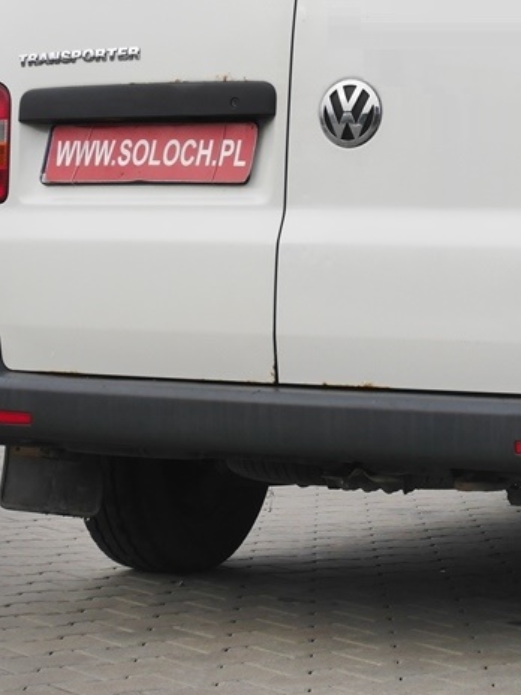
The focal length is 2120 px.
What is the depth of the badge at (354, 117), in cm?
409.8
